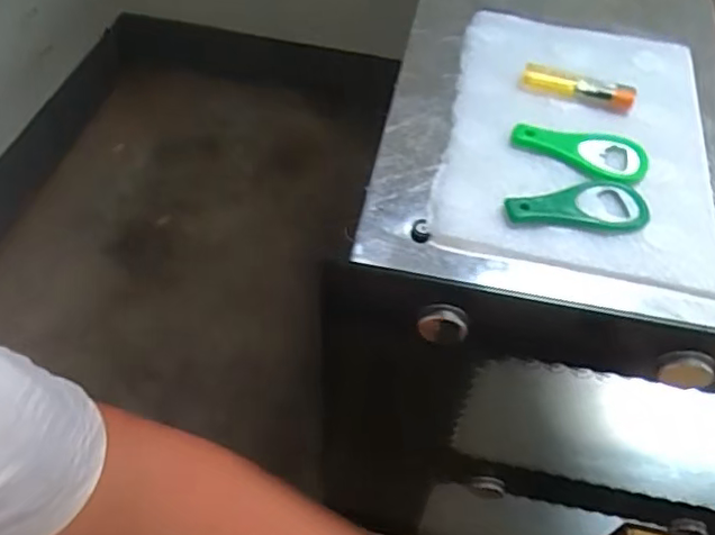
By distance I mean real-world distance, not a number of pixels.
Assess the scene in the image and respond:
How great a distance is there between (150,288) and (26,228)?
41.8 centimetres

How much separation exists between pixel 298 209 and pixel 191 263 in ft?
1.28

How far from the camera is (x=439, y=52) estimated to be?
53.2cm

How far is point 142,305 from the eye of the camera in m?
2.03

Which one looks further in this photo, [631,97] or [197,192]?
[197,192]

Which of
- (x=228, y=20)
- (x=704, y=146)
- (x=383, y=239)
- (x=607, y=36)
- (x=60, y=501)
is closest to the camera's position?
(x=60, y=501)

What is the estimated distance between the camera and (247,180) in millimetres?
2141

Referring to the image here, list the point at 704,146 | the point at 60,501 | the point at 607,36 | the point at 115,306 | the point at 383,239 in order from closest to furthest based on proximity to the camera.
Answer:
the point at 60,501 → the point at 383,239 → the point at 704,146 → the point at 607,36 → the point at 115,306

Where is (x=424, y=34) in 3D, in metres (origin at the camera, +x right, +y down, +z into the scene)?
(0.058, -0.201, 0.551)

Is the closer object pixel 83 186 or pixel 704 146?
pixel 704 146

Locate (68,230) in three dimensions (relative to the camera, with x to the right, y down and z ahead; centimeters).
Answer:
(-91.4, -11.5, 202.0)

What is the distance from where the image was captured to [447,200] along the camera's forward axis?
41.5 centimetres

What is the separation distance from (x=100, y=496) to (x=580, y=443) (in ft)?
1.23

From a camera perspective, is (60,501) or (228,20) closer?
(60,501)

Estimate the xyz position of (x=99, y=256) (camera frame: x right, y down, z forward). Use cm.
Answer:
(-82.2, -3.4, 203.6)

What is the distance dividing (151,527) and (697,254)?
14.83 inches

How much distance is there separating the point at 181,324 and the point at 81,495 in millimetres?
1779

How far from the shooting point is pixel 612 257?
39.6 centimetres

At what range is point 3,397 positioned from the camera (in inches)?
12.13

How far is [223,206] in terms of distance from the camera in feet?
6.98

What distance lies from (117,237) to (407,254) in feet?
6.09

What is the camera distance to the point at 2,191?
2033 millimetres

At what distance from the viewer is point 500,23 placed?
54.6 centimetres
